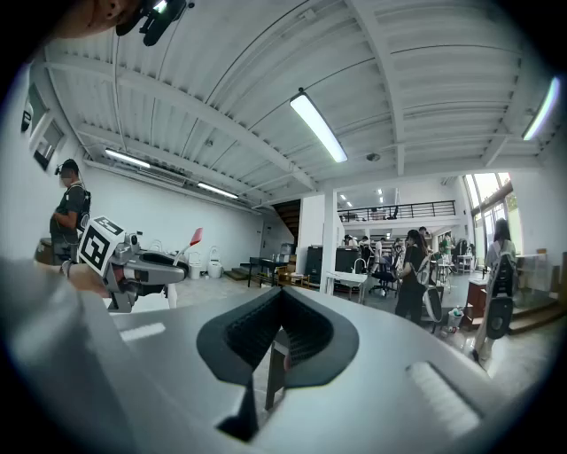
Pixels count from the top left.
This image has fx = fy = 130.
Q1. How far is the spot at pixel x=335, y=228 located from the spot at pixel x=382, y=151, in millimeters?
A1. Roughly 1796 millimeters.

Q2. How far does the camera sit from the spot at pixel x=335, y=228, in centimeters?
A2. 290.1 centimeters, roughly.

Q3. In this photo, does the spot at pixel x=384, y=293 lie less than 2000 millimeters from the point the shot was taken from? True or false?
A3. false

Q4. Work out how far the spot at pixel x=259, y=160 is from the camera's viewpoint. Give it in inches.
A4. I'd say 101.3 inches.

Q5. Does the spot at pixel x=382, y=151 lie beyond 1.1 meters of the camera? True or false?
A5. true

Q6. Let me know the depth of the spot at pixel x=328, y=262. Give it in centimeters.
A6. The depth is 272.2 centimeters.

